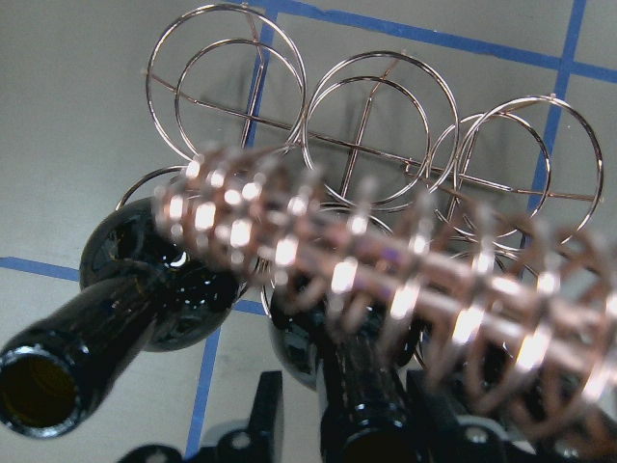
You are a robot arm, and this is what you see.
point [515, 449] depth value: 106 millimetres
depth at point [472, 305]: 132 millimetres
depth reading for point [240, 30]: 347 millimetres
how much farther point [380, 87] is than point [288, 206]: 243 millimetres
